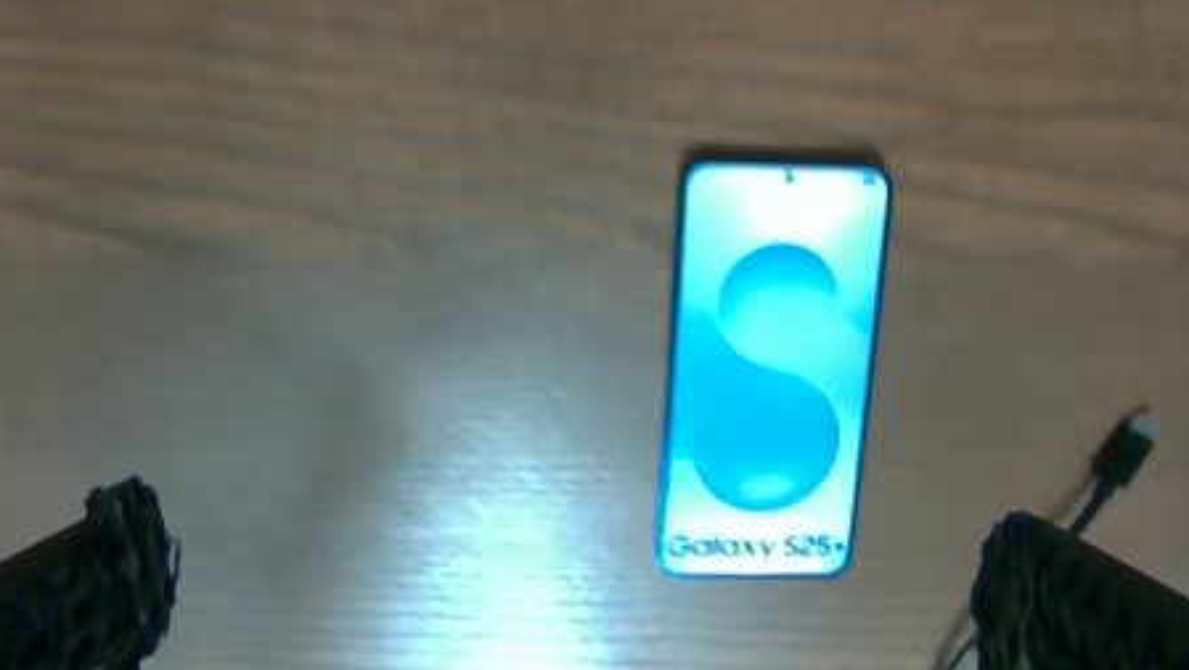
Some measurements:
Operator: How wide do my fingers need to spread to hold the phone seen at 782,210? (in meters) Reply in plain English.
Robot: To grasp the phone seen at 782,210, the gripper must open about 0.074 m.
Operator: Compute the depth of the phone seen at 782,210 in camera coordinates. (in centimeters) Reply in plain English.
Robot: Seen from the camera, the phone seen at 782,210 lies at a depth of 30.1 cm.
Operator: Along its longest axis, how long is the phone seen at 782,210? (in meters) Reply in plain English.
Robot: Lengthwise, the phone seen at 782,210 comes in at around 0.160 m.
